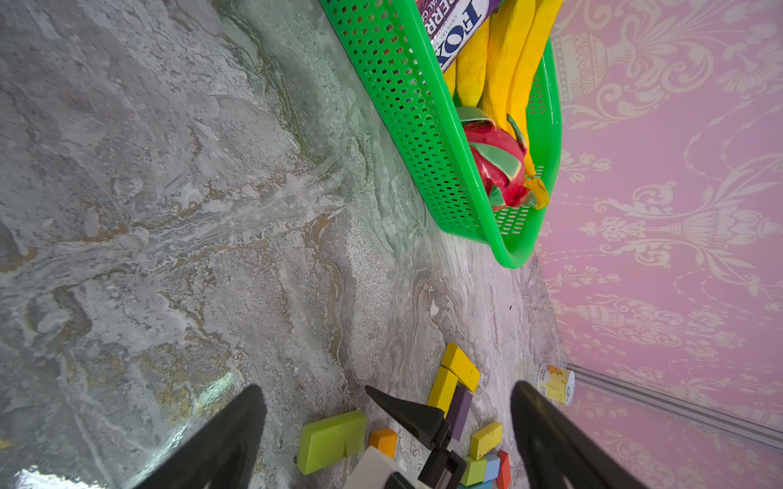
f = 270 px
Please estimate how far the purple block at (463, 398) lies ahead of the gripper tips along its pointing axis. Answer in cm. 18.9 centimetres
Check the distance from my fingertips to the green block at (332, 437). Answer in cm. 17.8 centimetres
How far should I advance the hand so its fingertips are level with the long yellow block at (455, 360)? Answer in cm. 19.7 centimetres
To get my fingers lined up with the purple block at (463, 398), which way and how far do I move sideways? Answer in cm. Right 10.7 centimetres
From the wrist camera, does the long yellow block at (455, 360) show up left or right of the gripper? Right
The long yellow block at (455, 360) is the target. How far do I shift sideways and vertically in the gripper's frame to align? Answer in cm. Right 9.0 centimetres, down 21.2 centimetres
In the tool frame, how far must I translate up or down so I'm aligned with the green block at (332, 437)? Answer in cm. Down 15.5 centimetres
